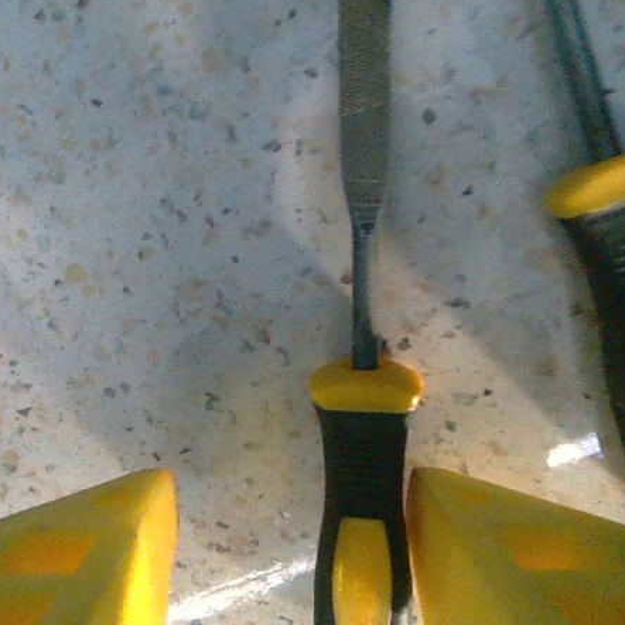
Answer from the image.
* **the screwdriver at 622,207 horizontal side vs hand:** right
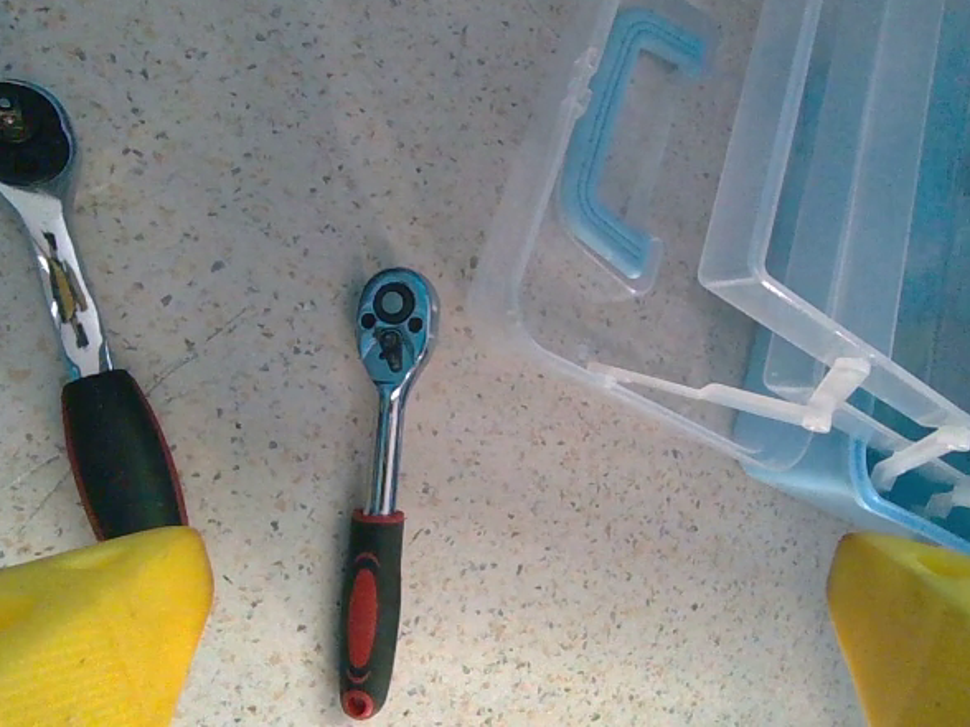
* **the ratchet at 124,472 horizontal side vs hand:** left
